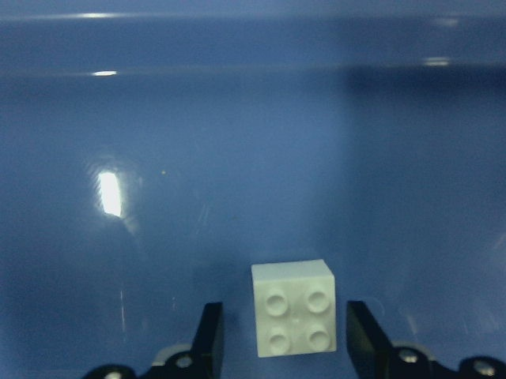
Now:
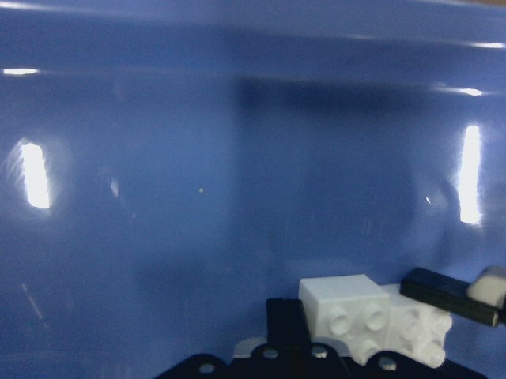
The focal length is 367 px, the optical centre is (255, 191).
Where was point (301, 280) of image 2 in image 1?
[252, 265]
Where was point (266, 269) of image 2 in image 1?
[217, 253]
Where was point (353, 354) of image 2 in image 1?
[299, 340]
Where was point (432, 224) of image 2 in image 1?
[400, 208]
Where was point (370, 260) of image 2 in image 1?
[330, 246]
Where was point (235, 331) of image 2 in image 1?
[190, 315]
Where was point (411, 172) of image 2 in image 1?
[367, 152]
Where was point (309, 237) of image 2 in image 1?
[259, 221]
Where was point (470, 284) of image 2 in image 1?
on the gripper
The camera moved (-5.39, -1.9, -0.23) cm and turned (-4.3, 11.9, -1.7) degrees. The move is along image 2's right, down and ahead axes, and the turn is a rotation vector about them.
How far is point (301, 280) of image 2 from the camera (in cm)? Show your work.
Match in image 1: (252, 265)
Lens distortion: small
With the camera's turn undone = (252, 265) rotated by (4.3, -11.9, 1.7) degrees = (173, 237)
Parallax in x = 173 - 301 = -128 px
Pixels from centre = 173 - 255 = -82 px
Depth = (focal length × move right - pixels from centre × move ahead) / parallax = (367 × (-5.39) - (-82) × (-0.23)) / (-128) = (-1978.13 - 18.86) / (-128) = -1996.99 / (-128) = 15.6 cm
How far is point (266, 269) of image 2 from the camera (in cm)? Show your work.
Match in image 1: (217, 253)
Lens distortion: small
With the camera's turn undone = (217, 253) rotated by (4.3, -11.9, 1.7) degrees = (136, 225)
Parallax in x = 136 - 266 = -130 px
Pixels from centre = 136 - 255 = -119 px
Depth = (focal length × move right - pixels from centre × move ahead) / parallax = (367 × (-5.39) - (-119) × (-0.23)) / (-130) = (-1978.13 - 27.37) / (-130) = -2005.5 / (-130) = 15.4 cm
